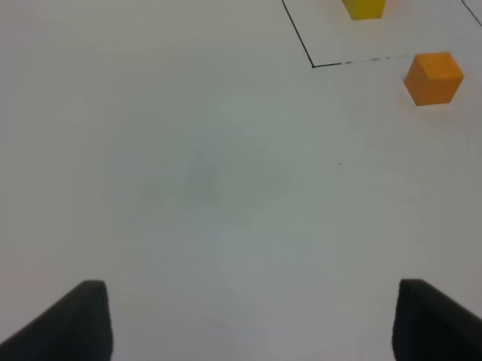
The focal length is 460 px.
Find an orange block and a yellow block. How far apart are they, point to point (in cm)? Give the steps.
Orange block: pixel (434, 79), depth ≈ 46.2 cm
Yellow block: pixel (372, 11), depth ≈ 57.7 cm
Gap across the image ≈ 11.3 cm
Depth gap = 57.7 − 46.2 = 11.5 cm
Distance = √(gap across the image² + depth gap²) = √(11.3² + 11.5²) = 16.1 cm
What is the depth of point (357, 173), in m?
0.439
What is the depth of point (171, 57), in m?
0.537
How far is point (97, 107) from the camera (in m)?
0.489
